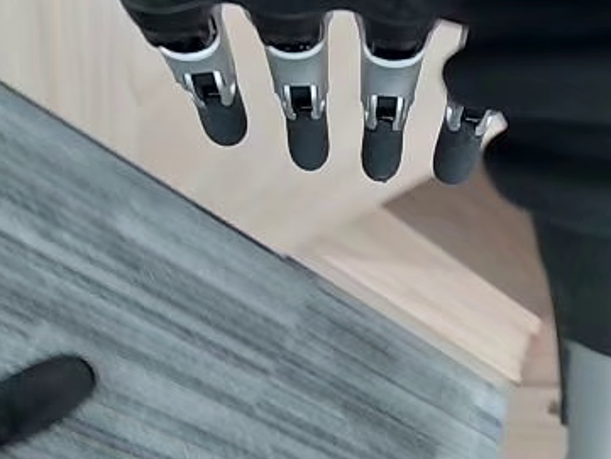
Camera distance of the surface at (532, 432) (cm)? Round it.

Roughly 67 centimetres.

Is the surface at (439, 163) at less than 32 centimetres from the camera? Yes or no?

yes

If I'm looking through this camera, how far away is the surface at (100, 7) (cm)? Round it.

Maybe 40 centimetres.

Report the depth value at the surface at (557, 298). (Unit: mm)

Estimated at 66 millimetres.

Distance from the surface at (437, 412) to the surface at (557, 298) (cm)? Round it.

Estimated: 75 centimetres.

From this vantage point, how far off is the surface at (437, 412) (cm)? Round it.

75 centimetres, roughly.

